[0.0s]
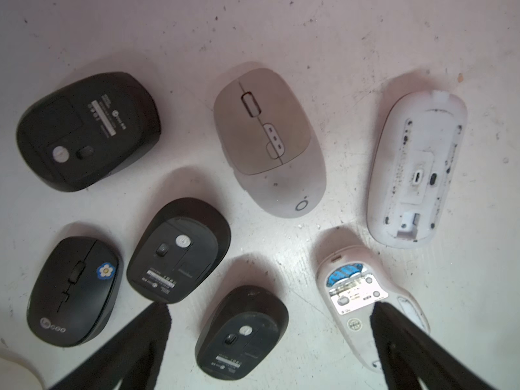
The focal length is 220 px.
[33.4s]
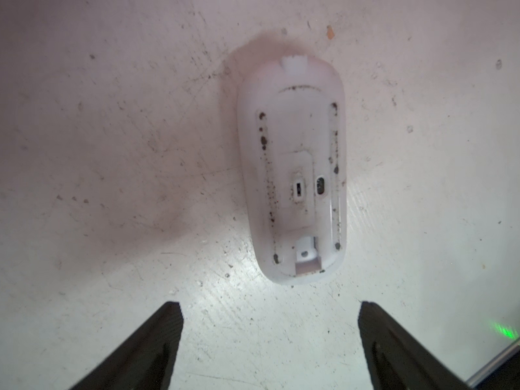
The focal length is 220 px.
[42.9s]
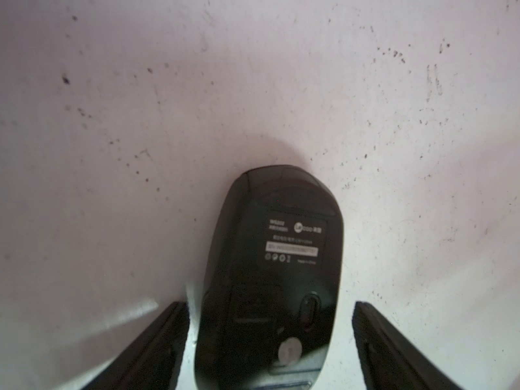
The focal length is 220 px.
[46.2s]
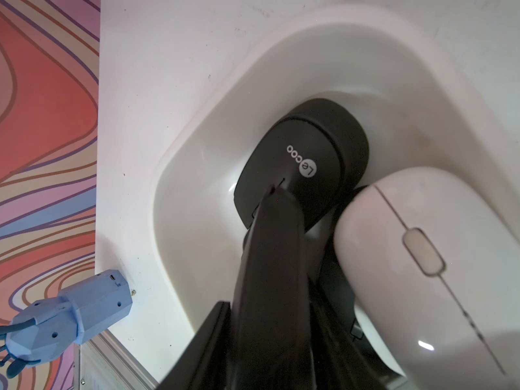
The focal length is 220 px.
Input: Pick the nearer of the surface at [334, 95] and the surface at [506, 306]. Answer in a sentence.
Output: Of the two, the surface at [334, 95] and the surface at [506, 306], the one nearest the camera is the surface at [506, 306].
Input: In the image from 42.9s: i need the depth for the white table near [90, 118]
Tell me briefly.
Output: The white table near [90, 118] sits 0.076 metres from the camera.
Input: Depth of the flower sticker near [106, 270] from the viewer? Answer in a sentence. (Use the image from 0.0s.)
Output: The camera is separated from the flower sticker near [106, 270] by 0.186 metres.
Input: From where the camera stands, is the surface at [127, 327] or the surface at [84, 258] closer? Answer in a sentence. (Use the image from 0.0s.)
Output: Comparing the surface at [127, 327] with the surface at [84, 258], the nearer to the camera is the surface at [127, 327].
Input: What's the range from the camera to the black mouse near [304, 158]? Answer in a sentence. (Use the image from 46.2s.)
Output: Relative to the camera, the black mouse near [304, 158] sits at a depth of 0.116 metres.
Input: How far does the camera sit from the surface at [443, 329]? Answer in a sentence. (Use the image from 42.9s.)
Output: The surface at [443, 329] has a depth from the camera of 0.201 metres.
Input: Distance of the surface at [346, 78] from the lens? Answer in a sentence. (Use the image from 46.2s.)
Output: Seen from the camera, the surface at [346, 78] lies at a depth of 0.127 metres.
